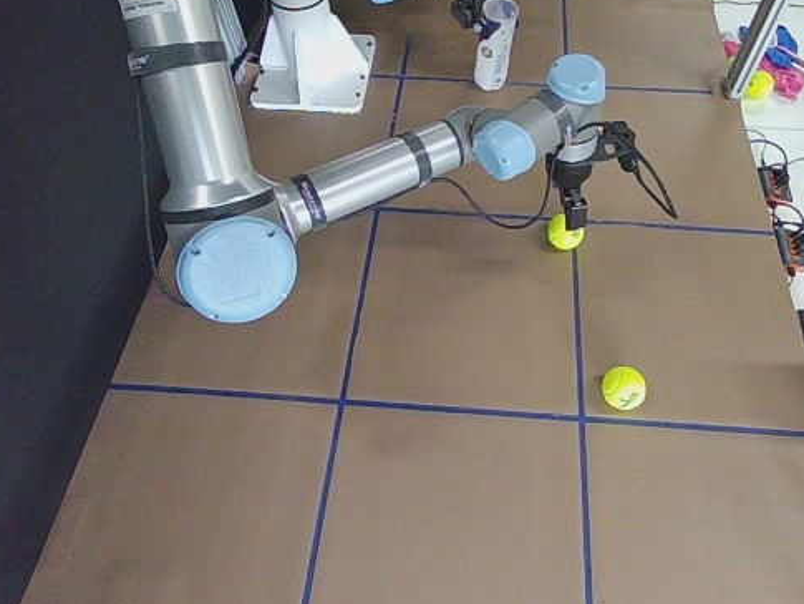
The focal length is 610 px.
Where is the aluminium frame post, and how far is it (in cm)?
(763, 29), 128.2 cm
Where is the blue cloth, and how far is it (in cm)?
(786, 42), 169.8 cm
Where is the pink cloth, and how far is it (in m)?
(791, 82), 1.602 m
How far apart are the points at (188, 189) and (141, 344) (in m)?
0.601
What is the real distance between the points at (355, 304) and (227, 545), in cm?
42.4
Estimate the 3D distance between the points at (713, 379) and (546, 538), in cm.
39.2
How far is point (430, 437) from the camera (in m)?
0.989
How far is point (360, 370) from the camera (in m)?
1.055
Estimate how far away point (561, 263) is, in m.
1.181
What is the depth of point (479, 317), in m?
1.110
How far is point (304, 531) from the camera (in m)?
0.911
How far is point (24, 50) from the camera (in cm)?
87.8
